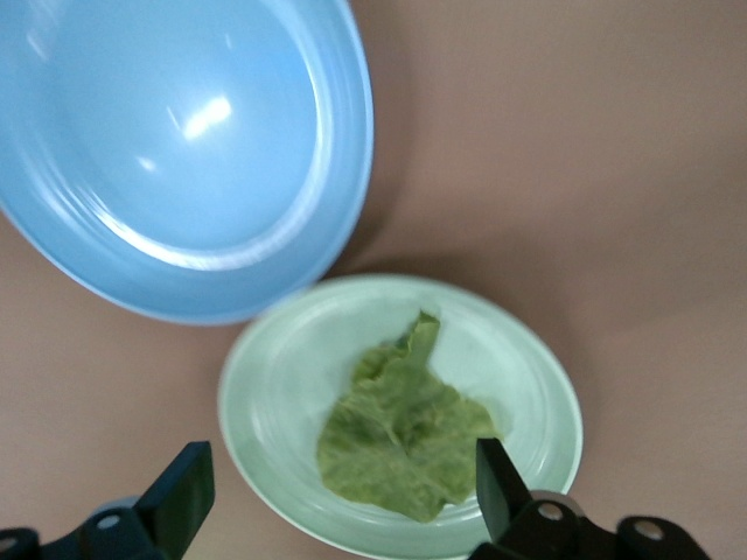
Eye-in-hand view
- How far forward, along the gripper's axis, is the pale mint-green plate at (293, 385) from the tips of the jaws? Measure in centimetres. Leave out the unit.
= 9
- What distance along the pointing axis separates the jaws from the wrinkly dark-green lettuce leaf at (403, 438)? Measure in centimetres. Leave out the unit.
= 9
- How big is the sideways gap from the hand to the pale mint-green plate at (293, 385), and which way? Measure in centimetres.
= left 3
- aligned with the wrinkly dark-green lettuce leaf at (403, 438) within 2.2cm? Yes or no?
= no
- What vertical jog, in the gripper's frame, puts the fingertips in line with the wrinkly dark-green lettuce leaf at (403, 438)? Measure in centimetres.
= down 4
